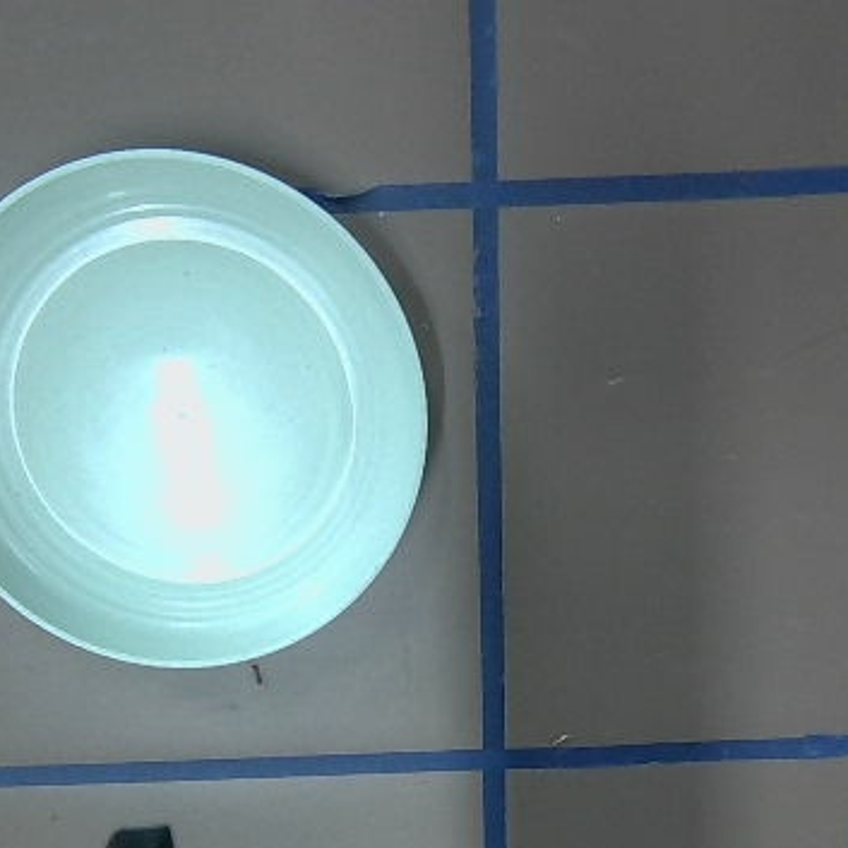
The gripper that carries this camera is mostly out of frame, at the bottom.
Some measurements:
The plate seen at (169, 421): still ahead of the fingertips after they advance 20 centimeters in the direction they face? yes
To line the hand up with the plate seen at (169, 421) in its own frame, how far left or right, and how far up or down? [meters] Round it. left: 0.12 meters / up: 0.04 meters
